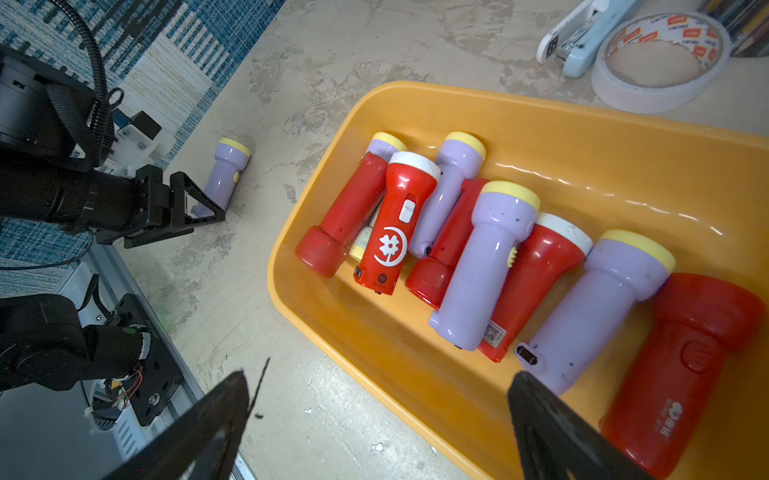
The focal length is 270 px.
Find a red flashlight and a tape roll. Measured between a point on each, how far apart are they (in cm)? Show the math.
Red flashlight: pixel (412, 172), depth ≈ 23.3 cm
Tape roll: pixel (693, 31), depth ≈ 25.0 cm
Difference across the image ≈ 29.1 cm
Depth difference = 25.0 − 23.3 = 1.7 cm
Total distance = √(difference across the image² + depth difference²) = √(29.1² + 1.7²) = 29.1 cm
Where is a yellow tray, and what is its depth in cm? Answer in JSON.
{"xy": [669, 181], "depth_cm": 20.7}
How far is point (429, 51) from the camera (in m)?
0.382
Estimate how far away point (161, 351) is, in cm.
37.6
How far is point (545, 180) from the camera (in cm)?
26.9
